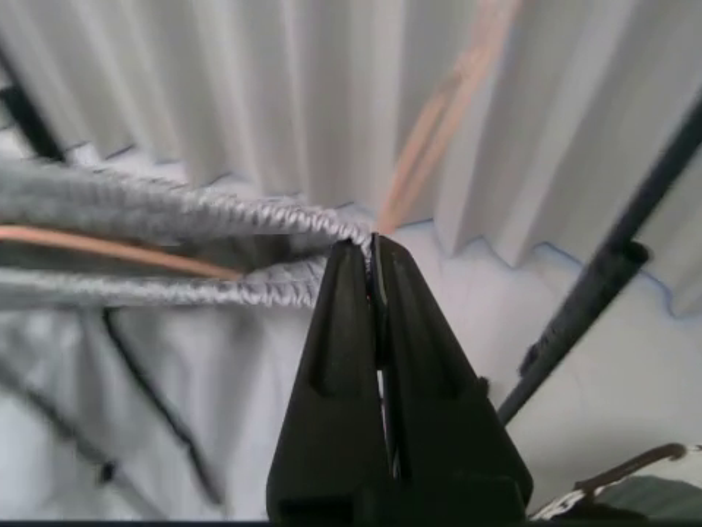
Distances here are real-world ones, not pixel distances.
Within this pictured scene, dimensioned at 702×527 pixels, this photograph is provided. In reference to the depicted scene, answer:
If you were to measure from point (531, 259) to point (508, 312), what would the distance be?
0.629ft

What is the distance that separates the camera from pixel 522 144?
105.5 centimetres

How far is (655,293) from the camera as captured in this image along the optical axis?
1.278m

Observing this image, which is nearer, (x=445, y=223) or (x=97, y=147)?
(x=445, y=223)

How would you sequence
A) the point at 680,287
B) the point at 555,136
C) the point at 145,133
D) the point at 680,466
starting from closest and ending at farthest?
the point at 680,466 → the point at 555,136 → the point at 680,287 → the point at 145,133

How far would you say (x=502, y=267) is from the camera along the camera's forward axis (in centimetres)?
132.7

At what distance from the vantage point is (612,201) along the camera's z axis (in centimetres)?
110.3

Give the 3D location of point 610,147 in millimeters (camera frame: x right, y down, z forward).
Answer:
(542, -243, 1005)

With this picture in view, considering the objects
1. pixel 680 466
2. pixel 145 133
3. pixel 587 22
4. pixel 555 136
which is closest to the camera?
pixel 680 466

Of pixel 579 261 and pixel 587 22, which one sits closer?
pixel 587 22

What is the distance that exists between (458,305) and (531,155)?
0.415 m

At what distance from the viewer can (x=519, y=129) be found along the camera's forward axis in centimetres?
102.8

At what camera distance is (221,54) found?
1.156 meters

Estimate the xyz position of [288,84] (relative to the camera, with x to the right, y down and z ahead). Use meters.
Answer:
(-0.155, -0.445, 1.163)

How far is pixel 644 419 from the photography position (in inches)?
42.82

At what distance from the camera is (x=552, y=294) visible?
1278 mm

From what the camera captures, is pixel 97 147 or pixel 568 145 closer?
pixel 568 145

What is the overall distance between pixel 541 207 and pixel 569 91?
11.00 inches

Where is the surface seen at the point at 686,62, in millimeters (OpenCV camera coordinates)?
(589, -354, 847)

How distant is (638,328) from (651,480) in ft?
1.984

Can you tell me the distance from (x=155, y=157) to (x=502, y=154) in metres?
1.103

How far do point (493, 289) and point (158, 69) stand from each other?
1058 mm

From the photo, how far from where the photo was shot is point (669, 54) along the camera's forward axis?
2.776 ft
